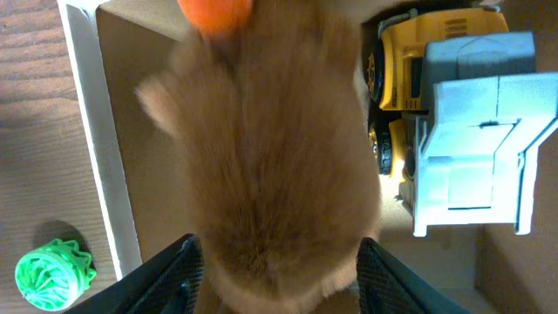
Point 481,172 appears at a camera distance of 11 centimetres.
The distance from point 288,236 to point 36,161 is 24 centimetres.
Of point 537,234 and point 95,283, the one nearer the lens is point 537,234.
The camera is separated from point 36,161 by 22 centimetres.
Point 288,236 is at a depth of 9 centimetres.
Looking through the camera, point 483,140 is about 11 centimetres away.
